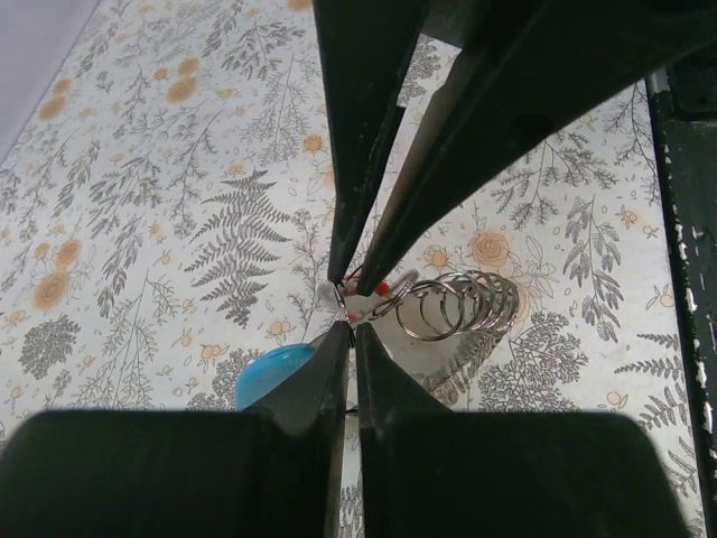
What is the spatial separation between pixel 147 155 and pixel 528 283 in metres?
0.41

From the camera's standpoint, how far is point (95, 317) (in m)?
0.39

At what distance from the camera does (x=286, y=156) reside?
16.27 inches

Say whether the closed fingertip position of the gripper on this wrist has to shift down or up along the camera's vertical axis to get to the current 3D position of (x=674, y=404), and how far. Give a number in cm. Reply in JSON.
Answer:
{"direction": "down", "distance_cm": 5.6}

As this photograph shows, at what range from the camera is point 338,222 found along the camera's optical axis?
11.6cm

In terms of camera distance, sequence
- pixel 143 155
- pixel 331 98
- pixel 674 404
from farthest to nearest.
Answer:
pixel 143 155 > pixel 674 404 > pixel 331 98

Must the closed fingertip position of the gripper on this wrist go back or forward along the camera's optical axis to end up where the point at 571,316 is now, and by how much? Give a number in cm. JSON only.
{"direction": "forward", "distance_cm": 13.3}

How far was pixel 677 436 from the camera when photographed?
24.0 cm

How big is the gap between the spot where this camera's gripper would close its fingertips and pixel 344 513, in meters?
0.17

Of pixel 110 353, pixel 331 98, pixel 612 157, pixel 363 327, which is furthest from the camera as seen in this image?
pixel 110 353

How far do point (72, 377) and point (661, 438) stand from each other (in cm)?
43.2

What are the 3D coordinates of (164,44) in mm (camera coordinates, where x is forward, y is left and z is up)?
(558, 255, 298)

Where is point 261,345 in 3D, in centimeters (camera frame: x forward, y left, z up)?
(33.2, 7.6, -5.4)

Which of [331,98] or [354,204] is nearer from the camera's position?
[331,98]

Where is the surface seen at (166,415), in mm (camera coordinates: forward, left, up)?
(35, 16, -11)

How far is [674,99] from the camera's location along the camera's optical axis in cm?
32.5

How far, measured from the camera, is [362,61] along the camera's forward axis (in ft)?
0.25

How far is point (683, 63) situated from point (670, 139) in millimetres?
70

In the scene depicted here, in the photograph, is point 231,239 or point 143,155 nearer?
point 231,239

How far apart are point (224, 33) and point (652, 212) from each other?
50.7cm

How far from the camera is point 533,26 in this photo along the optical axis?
61 millimetres

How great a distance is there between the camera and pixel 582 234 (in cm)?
30.5

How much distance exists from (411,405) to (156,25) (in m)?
0.69

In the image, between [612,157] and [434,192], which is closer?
[434,192]

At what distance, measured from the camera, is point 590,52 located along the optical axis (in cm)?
6.1

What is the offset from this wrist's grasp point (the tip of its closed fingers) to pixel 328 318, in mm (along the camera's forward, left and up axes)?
(179, 21, -15)

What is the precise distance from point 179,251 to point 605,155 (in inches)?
14.31
